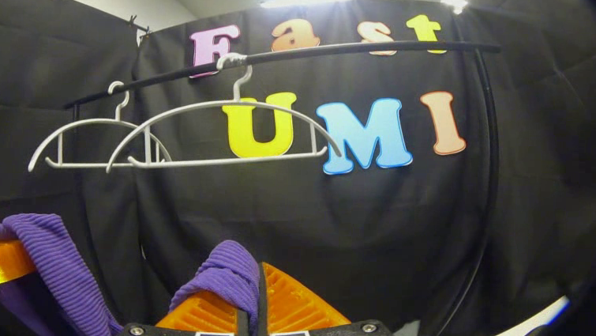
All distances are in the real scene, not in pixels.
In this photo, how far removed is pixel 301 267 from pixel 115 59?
140.8cm

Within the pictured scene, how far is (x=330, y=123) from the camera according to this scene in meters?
0.970

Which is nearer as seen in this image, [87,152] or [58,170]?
[58,170]

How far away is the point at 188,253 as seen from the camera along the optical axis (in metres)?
0.983

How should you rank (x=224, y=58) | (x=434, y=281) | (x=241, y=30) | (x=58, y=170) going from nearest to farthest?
(x=224, y=58) < (x=58, y=170) < (x=434, y=281) < (x=241, y=30)

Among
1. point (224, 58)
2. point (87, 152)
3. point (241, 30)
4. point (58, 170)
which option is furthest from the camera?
point (241, 30)

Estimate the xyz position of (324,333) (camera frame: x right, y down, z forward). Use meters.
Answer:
(0.013, 0.069, 0.074)

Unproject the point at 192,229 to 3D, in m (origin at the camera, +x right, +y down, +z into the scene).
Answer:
(-0.442, 0.311, 0.991)

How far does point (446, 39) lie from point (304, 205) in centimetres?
113.1

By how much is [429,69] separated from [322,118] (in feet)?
1.917

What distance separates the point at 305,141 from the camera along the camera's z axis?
3.277 ft

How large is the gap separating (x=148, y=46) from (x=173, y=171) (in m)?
0.832

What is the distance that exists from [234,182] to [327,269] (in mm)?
550

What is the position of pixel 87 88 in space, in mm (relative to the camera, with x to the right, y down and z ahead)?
(-910, -385, 766)

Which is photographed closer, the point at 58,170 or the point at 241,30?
the point at 58,170

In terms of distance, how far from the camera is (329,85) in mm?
1004

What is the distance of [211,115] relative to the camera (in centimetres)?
105.6

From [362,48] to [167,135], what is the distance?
980mm

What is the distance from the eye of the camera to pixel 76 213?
703 mm

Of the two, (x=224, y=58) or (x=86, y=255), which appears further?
(x=86, y=255)

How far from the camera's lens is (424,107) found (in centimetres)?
94.9

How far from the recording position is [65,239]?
0.425 ft

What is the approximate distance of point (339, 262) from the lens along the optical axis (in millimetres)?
922
